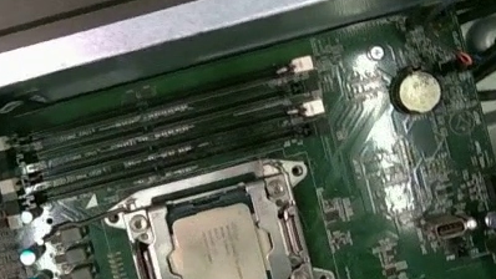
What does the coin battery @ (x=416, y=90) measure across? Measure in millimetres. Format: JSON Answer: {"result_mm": 24}
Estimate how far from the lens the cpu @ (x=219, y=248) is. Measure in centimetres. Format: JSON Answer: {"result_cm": 23.8}
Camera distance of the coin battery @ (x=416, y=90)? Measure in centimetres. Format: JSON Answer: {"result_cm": 23.8}
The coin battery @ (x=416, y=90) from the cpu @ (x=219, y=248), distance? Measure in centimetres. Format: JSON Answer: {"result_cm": 12.2}
